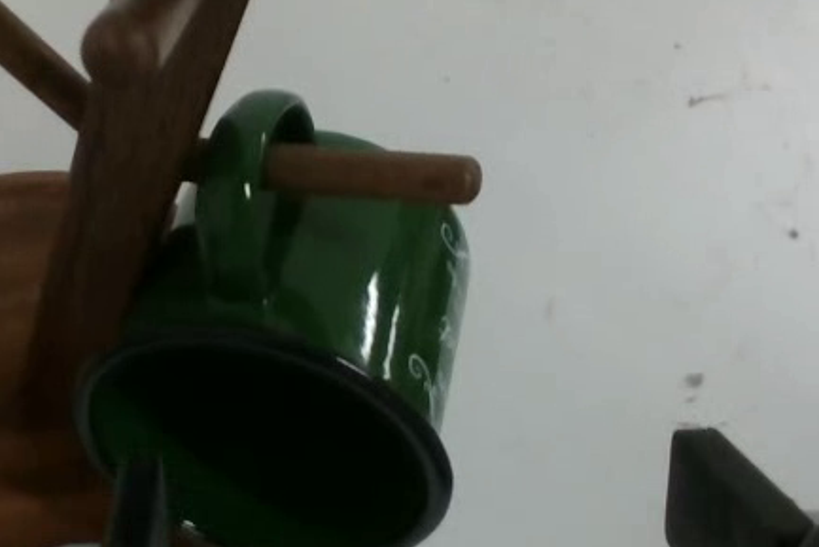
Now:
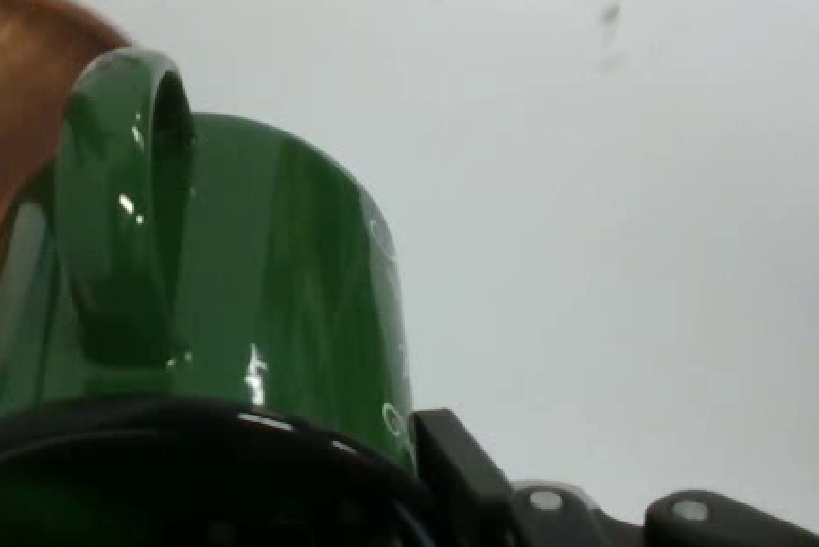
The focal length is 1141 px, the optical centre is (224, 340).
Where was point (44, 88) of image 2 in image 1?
hidden
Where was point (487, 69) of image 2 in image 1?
[575, 402]
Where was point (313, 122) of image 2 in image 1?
hidden
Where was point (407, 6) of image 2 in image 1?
[517, 324]
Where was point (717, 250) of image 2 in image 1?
out of view
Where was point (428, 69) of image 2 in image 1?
[524, 386]
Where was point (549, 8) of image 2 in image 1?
[639, 366]
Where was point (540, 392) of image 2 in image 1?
out of view
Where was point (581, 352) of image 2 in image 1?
out of view
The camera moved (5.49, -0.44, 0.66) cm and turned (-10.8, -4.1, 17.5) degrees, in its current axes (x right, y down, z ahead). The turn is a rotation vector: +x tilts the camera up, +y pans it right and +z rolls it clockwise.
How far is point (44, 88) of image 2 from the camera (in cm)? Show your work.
In image 1: hidden, so can't triangulate
Estimated depth ≈ 35.8 cm
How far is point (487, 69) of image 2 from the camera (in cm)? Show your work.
In image 1: (575, 402)
Lens distortion: small
Corrected for the turn = (575, 402) rotated by (10.8, 4.1, -17.5) degrees = (641, 62)
Parallax in x = 641 − 487 = 154 px
Pixels from centre = 641 − 224 = 417 px
Depth = (focal length × move right − pixels from centre × move ahead) / parallax = (1141 × 5.49 − 417 × 0.66) / 154 = (6264.09 − 275.22) / 154 = 5988.87 / 154 = 38.9 cm
